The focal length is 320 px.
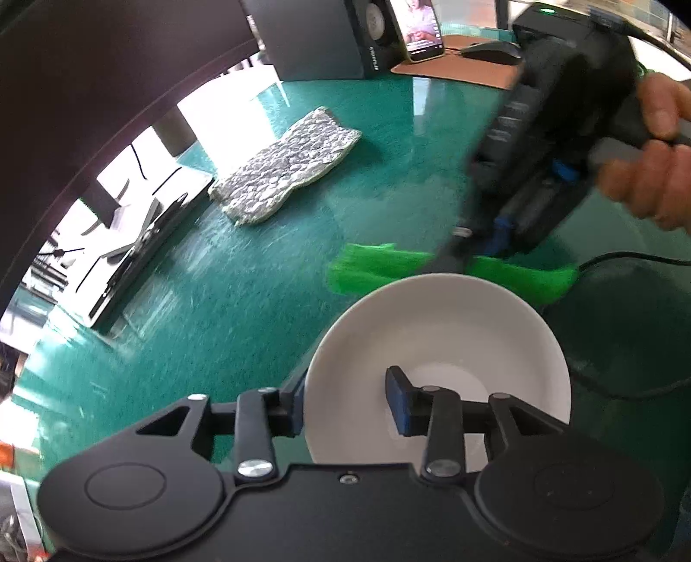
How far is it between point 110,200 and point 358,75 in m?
0.388

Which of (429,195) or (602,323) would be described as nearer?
(602,323)

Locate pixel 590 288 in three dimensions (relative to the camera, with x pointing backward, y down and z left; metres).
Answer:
(-0.173, -0.006, -0.161)

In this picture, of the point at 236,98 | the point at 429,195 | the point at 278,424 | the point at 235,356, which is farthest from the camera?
the point at 236,98

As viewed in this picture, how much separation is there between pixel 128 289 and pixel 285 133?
9.68 inches

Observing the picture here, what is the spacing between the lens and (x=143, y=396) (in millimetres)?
213

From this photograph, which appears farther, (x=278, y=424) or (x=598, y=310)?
(x=598, y=310)

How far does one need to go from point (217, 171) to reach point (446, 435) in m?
0.383

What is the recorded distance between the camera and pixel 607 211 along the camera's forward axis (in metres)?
0.197

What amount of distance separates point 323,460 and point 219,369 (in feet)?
0.438

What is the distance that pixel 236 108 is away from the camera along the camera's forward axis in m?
0.458

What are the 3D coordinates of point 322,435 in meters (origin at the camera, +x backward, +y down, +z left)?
(-0.110, 0.050, 0.010)

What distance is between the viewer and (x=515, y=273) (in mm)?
152

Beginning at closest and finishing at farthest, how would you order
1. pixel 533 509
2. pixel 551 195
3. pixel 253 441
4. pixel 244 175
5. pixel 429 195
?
1. pixel 533 509
2. pixel 253 441
3. pixel 551 195
4. pixel 429 195
5. pixel 244 175

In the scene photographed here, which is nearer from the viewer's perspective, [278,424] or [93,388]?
[278,424]

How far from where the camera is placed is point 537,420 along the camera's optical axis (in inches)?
2.87

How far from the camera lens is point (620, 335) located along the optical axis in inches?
5.99

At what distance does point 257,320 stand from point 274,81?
49.8 cm

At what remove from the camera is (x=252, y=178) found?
303 millimetres

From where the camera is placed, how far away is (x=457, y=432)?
7.1 centimetres

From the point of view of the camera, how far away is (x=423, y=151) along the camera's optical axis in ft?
0.903

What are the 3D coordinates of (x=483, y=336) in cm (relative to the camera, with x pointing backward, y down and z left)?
(-13.0, 1.6, -5.8)

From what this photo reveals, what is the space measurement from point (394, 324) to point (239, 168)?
0.910 ft
